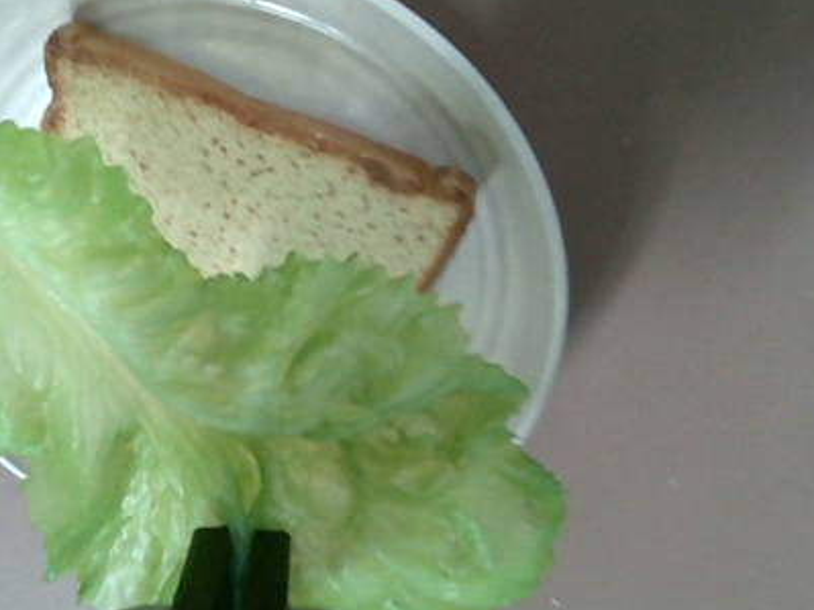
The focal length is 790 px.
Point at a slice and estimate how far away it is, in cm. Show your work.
Location: (253, 174)
Edges: (47, 109), (444, 265)
Apparent size = sqrt((444 - 47)^2 + (265 - 109)^2) = 427 px
Physical size: about 11.4 cm
Distance from the camera = focal length * physical size / apparent size = 790 * 11.4 / 427 = 21.1 cm
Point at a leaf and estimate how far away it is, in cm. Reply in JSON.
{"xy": [192, 390], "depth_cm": 15.0}
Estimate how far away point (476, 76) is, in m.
0.183
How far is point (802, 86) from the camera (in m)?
0.193
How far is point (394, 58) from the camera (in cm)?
19.0
